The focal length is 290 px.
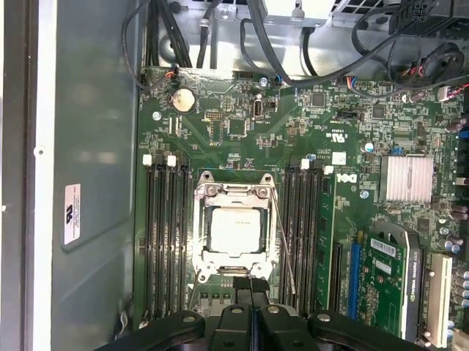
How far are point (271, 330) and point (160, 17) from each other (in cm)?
28.1

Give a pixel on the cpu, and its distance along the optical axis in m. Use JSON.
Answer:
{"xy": [234, 231], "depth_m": 0.262}

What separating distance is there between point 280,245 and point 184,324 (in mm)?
180

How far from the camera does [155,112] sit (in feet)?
0.857

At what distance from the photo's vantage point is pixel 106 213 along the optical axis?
0.664 feet

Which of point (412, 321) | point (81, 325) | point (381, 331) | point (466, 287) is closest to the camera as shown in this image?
point (381, 331)

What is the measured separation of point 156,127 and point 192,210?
83 millimetres

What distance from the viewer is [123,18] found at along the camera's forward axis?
0.711ft

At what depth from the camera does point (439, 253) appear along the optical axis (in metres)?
0.283

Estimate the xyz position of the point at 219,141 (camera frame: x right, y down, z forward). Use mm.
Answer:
(-14, -35, 266)

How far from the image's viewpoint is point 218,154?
0.267m

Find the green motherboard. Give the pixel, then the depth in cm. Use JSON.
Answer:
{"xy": [242, 125], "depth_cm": 26.7}

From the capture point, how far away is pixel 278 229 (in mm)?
272

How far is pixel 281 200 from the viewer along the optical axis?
0.890 feet

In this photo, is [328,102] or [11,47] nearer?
[11,47]

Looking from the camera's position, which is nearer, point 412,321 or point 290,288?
point 412,321

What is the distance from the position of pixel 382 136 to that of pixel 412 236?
10.6 cm

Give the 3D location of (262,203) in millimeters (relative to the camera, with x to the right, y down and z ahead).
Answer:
(26, 22, 264)

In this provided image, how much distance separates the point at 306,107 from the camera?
0.270 metres
